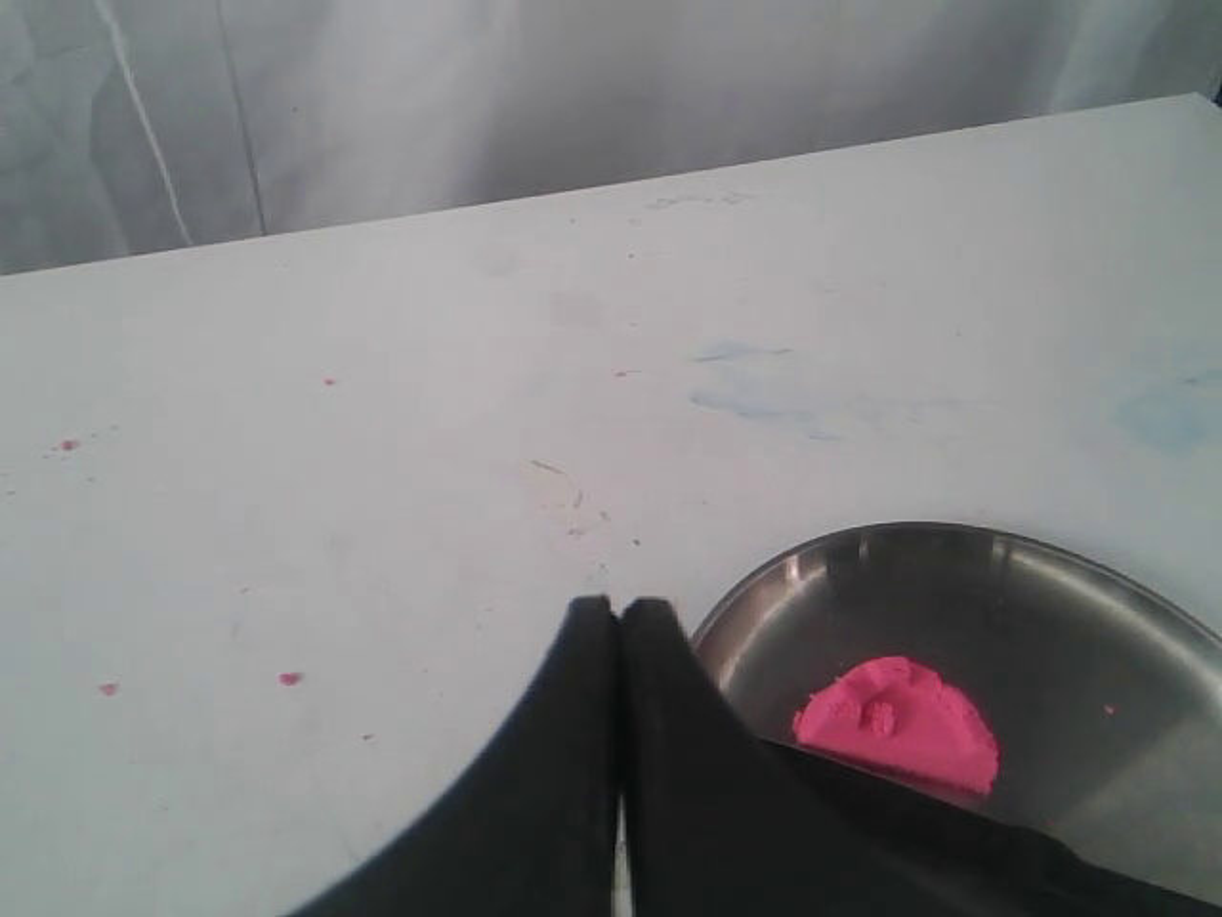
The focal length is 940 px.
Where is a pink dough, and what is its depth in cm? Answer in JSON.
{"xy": [888, 715], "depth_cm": 33.1}
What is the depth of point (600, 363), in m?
0.480
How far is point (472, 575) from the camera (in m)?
0.386
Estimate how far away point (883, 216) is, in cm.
59.5
